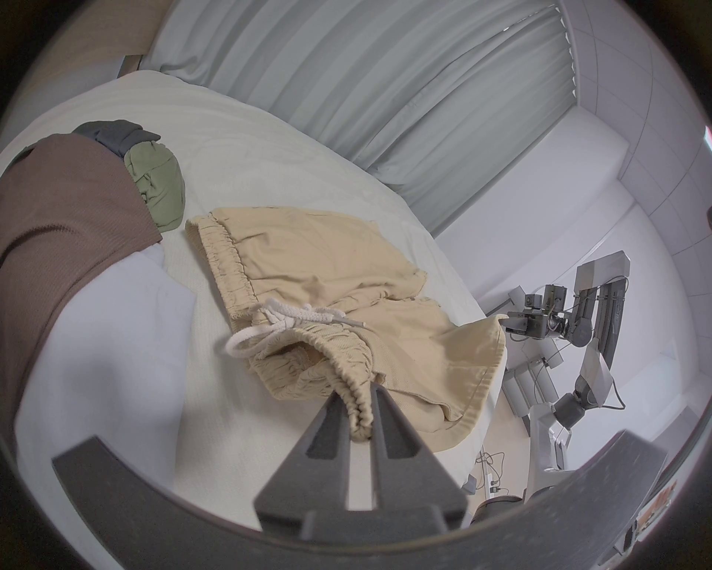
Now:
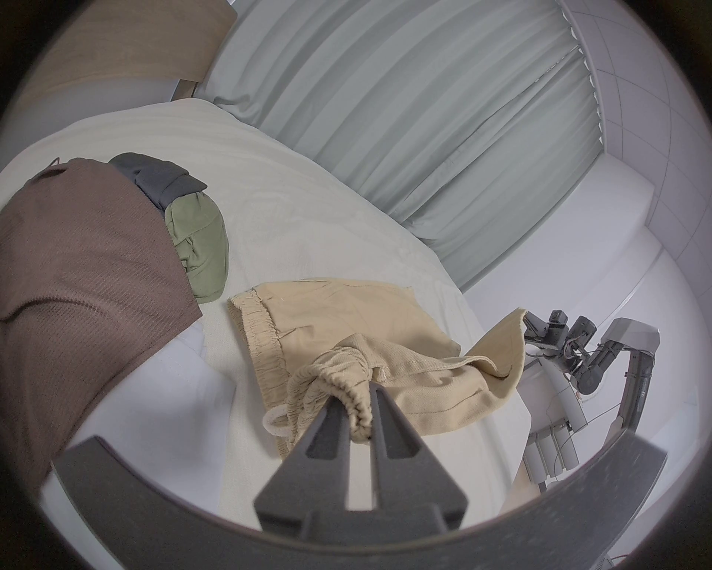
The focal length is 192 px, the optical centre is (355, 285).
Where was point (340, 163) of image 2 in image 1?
[296, 113]
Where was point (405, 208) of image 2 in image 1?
[369, 154]
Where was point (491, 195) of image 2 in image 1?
[456, 139]
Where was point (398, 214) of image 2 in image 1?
[362, 160]
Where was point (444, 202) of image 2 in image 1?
[408, 146]
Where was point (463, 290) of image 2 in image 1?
[433, 234]
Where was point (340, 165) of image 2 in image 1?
[296, 115]
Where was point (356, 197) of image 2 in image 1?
[316, 144]
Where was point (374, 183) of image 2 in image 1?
[334, 130]
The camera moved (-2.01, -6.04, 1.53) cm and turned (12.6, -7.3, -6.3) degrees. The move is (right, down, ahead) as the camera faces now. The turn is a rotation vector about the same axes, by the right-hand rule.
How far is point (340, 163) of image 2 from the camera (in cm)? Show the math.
In image 1: (296, 113)
Lens distortion: too large to triangulate
Depth by eye ≈ 98.7 cm
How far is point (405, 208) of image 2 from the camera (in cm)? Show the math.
In image 1: (369, 154)
Lens distortion: too large to triangulate
Depth by eye ≈ 126.7 cm
